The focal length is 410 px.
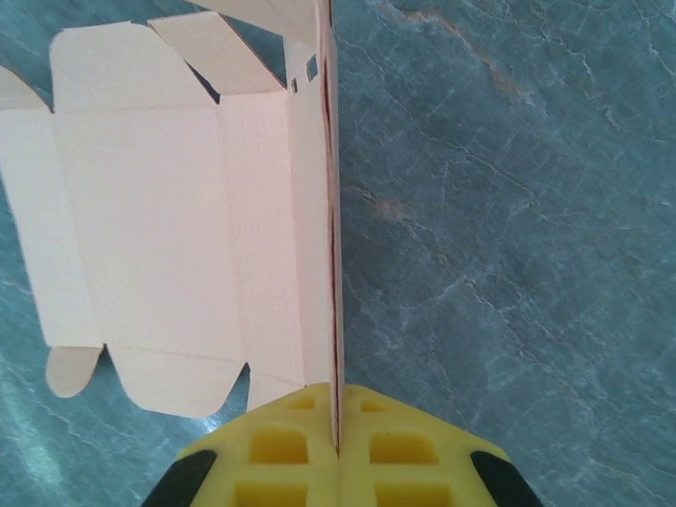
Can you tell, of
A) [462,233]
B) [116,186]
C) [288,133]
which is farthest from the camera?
[462,233]

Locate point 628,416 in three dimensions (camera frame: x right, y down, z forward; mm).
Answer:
(181, 105, 258)

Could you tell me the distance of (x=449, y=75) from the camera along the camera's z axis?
9.58 inches

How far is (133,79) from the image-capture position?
0.205 meters

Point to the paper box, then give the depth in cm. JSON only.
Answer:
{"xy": [157, 211], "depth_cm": 22.7}

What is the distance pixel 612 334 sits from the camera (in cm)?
25.4

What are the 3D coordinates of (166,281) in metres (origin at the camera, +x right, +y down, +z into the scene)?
(-0.101, 0.018, 0.237)

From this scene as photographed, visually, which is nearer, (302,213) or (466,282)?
(302,213)

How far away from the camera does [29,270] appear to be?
257mm

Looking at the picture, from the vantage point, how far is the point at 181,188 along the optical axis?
0.723 ft

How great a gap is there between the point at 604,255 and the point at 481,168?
93 millimetres

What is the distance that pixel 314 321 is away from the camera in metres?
0.202

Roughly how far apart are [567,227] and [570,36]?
0.366 feet

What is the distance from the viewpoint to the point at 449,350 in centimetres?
25.8

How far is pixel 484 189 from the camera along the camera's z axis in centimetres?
24.9

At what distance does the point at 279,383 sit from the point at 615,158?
0.237 m

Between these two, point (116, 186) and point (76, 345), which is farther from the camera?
point (76, 345)

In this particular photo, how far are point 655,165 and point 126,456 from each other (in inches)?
15.02
